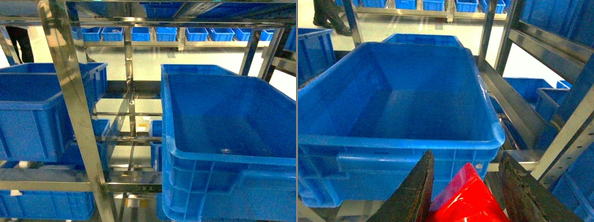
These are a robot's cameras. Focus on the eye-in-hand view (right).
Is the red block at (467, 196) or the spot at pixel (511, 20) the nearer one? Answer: the red block at (467, 196)
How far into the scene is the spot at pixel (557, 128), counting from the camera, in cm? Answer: about 37.7 cm
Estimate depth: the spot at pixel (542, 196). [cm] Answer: about 6.7 cm
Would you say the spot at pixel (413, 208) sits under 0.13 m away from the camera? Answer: yes
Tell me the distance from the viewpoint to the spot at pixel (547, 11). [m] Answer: about 0.719 m
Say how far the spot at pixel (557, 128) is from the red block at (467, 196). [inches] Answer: about 14.6 in
